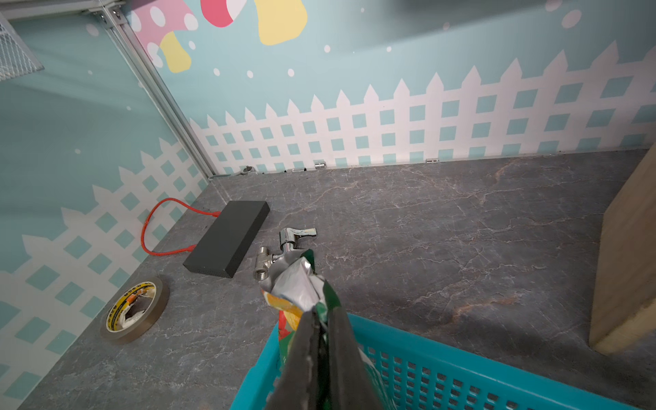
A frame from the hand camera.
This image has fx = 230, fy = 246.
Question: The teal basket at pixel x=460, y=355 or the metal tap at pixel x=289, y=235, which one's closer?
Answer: The teal basket

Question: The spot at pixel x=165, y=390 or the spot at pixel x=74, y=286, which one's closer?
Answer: The spot at pixel x=165, y=390

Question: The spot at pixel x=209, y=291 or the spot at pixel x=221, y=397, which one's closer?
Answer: The spot at pixel x=221, y=397

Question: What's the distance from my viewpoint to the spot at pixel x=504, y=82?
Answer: 40.9 cm

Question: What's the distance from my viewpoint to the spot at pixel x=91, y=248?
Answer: 45.3 cm

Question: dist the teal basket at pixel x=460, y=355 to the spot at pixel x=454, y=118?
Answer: 43.9 cm

